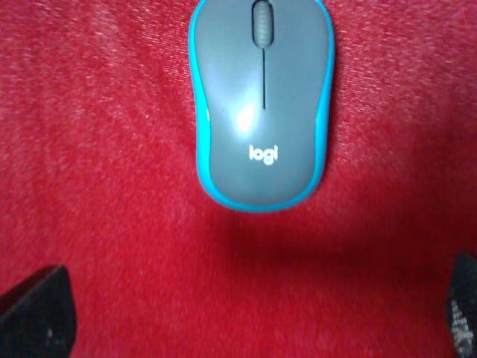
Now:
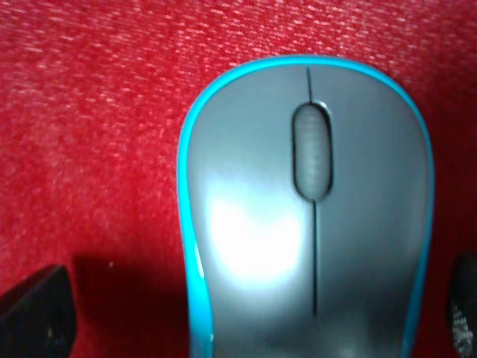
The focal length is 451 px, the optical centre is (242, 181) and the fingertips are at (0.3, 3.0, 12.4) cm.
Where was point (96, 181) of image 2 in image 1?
[138, 62]
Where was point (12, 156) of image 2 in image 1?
[88, 45]
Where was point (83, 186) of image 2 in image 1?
[130, 64]
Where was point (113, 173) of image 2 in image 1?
[148, 56]
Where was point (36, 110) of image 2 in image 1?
[104, 16]
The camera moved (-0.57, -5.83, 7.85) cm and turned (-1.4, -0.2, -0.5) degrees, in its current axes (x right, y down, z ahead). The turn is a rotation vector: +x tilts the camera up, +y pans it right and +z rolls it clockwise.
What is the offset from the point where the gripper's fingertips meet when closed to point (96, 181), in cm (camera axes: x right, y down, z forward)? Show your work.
Match in image 1: (138, 62)
Lens distortion: small
Without the rotation = (138, 62) rotated by (1.4, 0.2, 0.5) degrees = (140, 49)
Parallax in y = 49 - 181 = -132 px
Pixels from centre = 49 - 181 = -132 px
Depth = (focal length * move down - pixels from centre * move ahead) / parallax = (451 * (-5.83) - (-132) * 7.85) / (-132) = (-2629.33 - (-1036.2)) / (-132) = -1593.13 / (-132) = 12.1 cm
Right of the camera = (x - centre x) * depth / focal length = (96 - 242) * 12.1 / 451 = -3.9 cm
Down from the camera = (y - centre y) * depth / focal length = (181 - 181) * 12.1 / 451 = 0.0 cm
From the fingertips = (right, down, depth) - fingertips = (-3.9, 0.0, 12.1) - (0.3, 3.0, 12.4) = (-4.2, -3.0, -0.3) cm
Is that point where the fingertips would close? no
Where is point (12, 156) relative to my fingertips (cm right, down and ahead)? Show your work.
Match in image 1: (88, 45)
Lens distortion: small
Without the rotation = (88, 45) rotated by (1.4, 0.2, 0.5) degrees = (90, 32)
Parallax in y = 32 - 156 = -124 px
Pixels from centre = 32 - 181 = -149 px
Depth = (focal length * move down - pixels from centre * move ahead) / parallax = (451 * (-5.83) - (-149) * 7.85) / (-124) = (-2629.33 - (-1169.65)) / (-124) = -1459.68 / (-124) = 11.8 cm
Right of the camera = (x - centre x) * depth / focal length = (12 - 242) * 11.8 / 451 = -6.0 cm
Down from the camera = (y - centre y) * depth / focal length = (156 - 181) * 11.8 / 451 = -0.7 cm
From the fingertips = (right, down, depth) - fingertips = (-6.0, -0.7, 11.8) - (0.3, 3.0, 12.4) = (-6.3, -3.7, -0.6) cm
Is that point where the fingertips would close? no
